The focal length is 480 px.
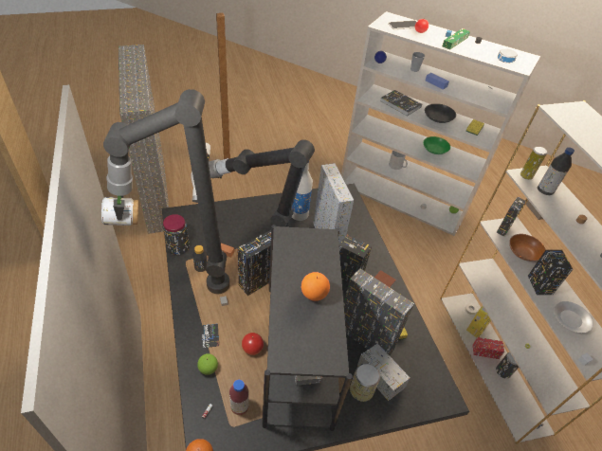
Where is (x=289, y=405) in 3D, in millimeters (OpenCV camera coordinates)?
(-34, 542, 1436)

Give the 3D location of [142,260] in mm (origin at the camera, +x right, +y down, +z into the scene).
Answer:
(-922, 203, 2744)

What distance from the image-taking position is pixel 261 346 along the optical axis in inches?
59.93

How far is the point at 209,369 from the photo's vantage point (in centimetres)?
145.5

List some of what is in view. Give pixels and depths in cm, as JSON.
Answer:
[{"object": "bottle", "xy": [199, 259], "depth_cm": 170.9}, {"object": "card", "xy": [210, 335], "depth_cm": 158.4}, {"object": "box", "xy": [387, 371], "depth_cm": 147.0}]

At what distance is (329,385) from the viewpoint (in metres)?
1.317

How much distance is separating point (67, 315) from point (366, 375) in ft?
2.749

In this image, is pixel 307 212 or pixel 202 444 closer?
pixel 202 444

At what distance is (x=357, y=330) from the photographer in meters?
1.575

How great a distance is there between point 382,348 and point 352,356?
0.351ft

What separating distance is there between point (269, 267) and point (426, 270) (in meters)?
1.494

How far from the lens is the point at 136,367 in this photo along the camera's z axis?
2.063 meters

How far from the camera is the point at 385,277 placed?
5.945 feet

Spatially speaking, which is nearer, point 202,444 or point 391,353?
point 202,444

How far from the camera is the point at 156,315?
8.206 ft

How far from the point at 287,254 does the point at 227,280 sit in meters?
0.385

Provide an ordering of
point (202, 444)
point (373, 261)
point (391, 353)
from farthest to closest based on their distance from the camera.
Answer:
point (373, 261) > point (391, 353) > point (202, 444)

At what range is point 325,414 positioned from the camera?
142.6 cm
